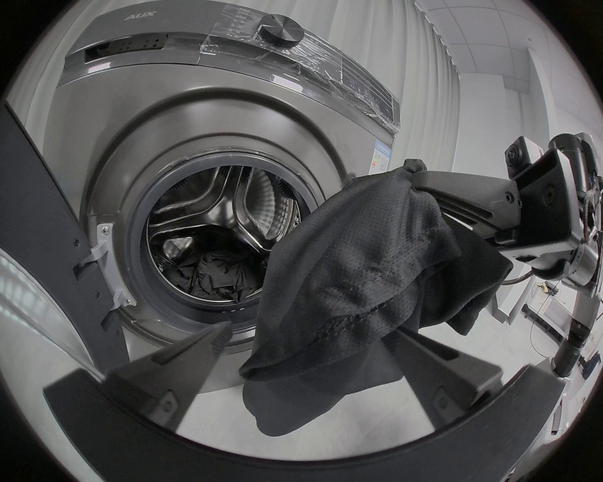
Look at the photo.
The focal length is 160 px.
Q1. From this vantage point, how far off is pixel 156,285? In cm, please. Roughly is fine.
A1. The depth is 21 centimetres.

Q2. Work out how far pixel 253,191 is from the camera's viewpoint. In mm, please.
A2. Depth: 507 millimetres.

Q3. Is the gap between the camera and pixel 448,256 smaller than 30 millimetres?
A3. no

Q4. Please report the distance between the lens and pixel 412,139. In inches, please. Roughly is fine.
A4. Maybe 37 inches.

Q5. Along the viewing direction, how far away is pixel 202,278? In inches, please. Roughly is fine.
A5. Approximately 15 inches.

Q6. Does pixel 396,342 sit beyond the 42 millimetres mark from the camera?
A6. yes

